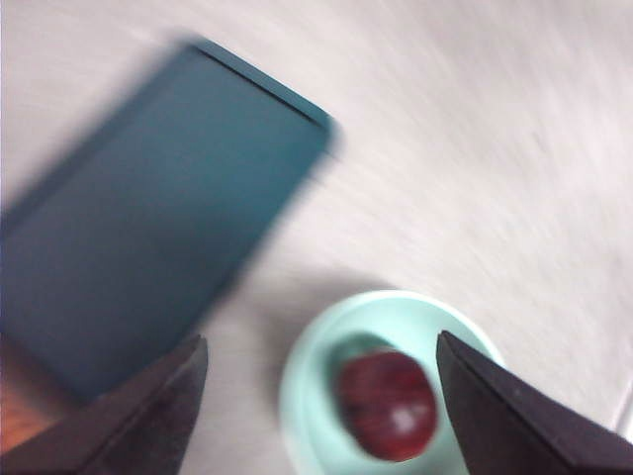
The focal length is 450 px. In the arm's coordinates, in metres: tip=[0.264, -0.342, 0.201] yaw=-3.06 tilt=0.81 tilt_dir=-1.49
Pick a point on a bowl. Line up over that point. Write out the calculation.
Bowl: pixel (308, 396)
Where the gripper would land: (326, 407)
Offset right in the picture ~ -0.011 m
Offset up in the picture ~ 0.007 m
Picture right, in the arm's axes = (cos(yaw), sin(yaw)) = (cos(-3.06), sin(-3.06)) = (-0.997, -0.082)
Picture up, in the arm's axes = (-sin(yaw), cos(yaw)) = (0.082, -0.997)
Move = offset right * picture right + offset up * picture up = -0.011 * (-0.997, -0.082) + 0.007 * (0.082, -0.997) = (0.012, -0.006) m
Target = tip + move = (0.264, -0.342) + (0.012, -0.006) = (0.276, -0.348) m
Distance to move = sqrt(0.012**2 + (-0.006)**2) = 0.013 m
Lined up already (within 0.02 m)? 0.013 < 0.02, so yes
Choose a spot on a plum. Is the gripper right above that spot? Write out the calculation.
Plum: pixel (388, 404)
Where the gripper would land: (326, 407)
Offset right in the picture ~ 0.032 m
Offset up in the picture ~ -0.004 m
Picture right, in the arm's axes = (cos(yaw), sin(yaw)) = (cos(-3.06), sin(-3.06)) = (-0.997, -0.082)
Picture up, in the arm's axes = (-sin(yaw), cos(yaw)) = (0.082, -0.997)
Move = offset right * picture right + offset up * picture up = 0.032 * (-0.997, -0.082) + (-0.004) * (0.082, -0.997) = (-0.032, 0.001) m
Target = tip + move = (0.264, -0.342) + (-0.032, 0.001) = (0.232, -0.341) m
Distance to move = sqrt((-0.032)**2 + 0.001**2) = 0.032 m
Lined up (within 0.02 m)? 0.032 >= 0.02, so no
